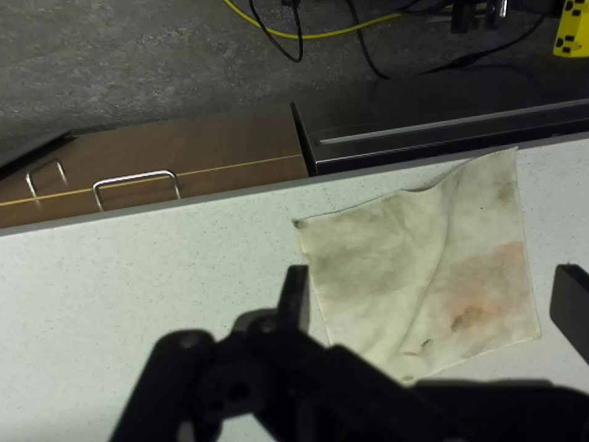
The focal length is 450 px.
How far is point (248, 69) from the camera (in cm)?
132.0
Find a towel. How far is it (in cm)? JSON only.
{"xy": [420, 278], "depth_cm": 57.8}
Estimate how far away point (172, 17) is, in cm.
124.0
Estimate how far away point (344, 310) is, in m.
0.584
